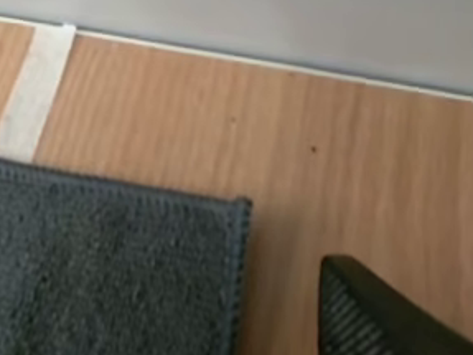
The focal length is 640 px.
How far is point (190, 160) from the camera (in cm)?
15.0
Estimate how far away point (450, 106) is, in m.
0.15
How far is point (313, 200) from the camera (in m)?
0.14
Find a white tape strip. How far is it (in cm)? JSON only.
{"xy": [37, 85], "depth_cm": 16.3}
